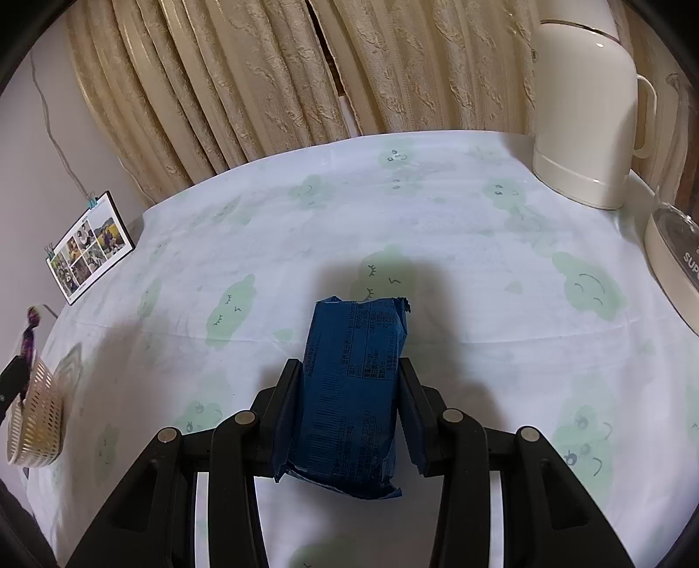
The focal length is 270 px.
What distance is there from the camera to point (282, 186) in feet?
1.091

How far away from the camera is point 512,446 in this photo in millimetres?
62

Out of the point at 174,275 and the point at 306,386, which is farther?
the point at 174,275

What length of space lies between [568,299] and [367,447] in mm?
148

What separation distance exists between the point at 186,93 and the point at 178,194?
534 mm

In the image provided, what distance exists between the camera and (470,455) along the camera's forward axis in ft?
0.188

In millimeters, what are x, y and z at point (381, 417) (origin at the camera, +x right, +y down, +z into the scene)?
(12, 44, 92)

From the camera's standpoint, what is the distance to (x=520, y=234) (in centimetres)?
17.3

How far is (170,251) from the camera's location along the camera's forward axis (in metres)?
0.322

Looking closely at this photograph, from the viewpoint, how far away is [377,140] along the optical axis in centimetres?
30.9

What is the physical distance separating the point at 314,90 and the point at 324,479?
79.7 cm

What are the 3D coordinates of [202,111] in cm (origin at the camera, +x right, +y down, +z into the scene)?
(-48.3, -62.0, 63.6)

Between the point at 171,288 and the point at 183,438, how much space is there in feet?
0.802

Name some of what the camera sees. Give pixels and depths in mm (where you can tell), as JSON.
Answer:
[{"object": "dark blue snack packet", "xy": [350, 393], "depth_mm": 99}, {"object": "table", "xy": [481, 271], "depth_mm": 162}, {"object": "basket", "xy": [36, 419]}]

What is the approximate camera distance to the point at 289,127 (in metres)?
0.727

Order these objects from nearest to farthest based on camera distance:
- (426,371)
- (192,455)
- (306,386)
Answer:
(192,455), (306,386), (426,371)

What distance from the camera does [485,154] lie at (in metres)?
0.266

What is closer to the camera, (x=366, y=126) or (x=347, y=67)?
(x=347, y=67)
